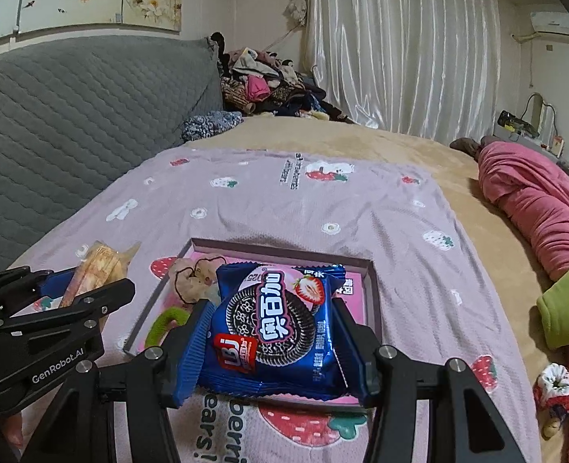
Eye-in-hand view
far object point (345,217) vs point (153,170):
point (153,170)
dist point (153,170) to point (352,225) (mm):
608
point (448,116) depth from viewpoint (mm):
2015
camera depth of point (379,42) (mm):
1696
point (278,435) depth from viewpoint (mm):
194
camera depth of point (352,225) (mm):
478
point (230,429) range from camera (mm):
198
